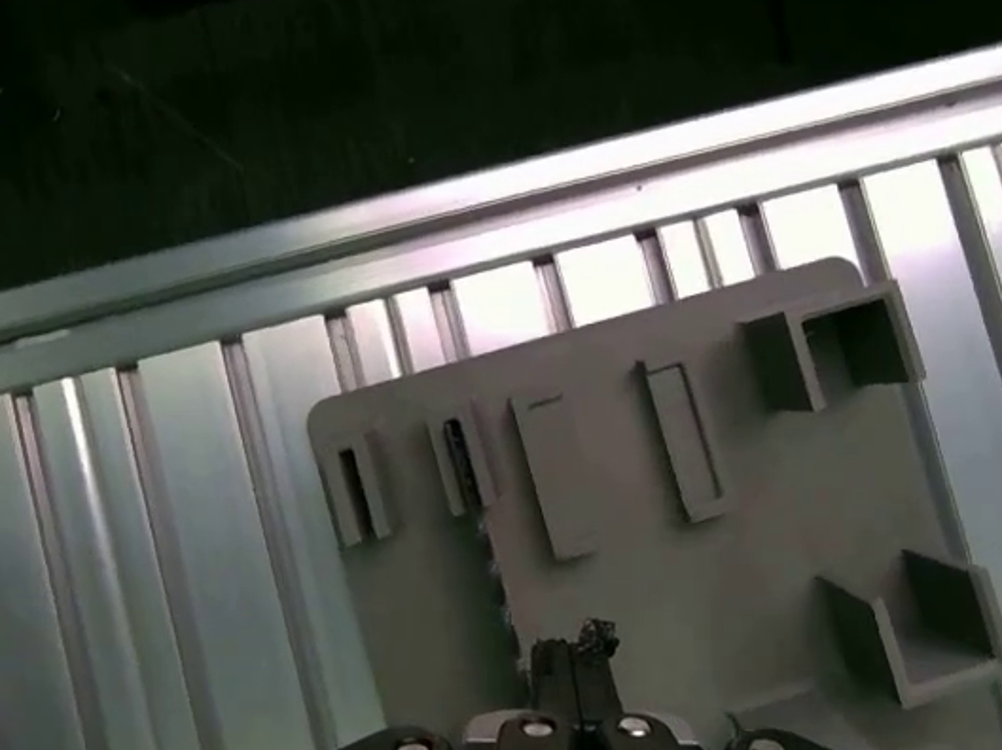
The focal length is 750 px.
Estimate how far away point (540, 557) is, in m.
0.27
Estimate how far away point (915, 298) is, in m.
0.28
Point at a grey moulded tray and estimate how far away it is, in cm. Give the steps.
Position in the image: (694, 470)
Endpoints: (377, 675), (936, 518)
Apparent span = √((936 - 377)² + (675 - 518)²) = 581 px
True span ≈ 20.7 cm
Distance from the camera = focal length · true span / apparent span = 750 · 20.7 / 581 = 26.7 cm
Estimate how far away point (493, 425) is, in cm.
26.6
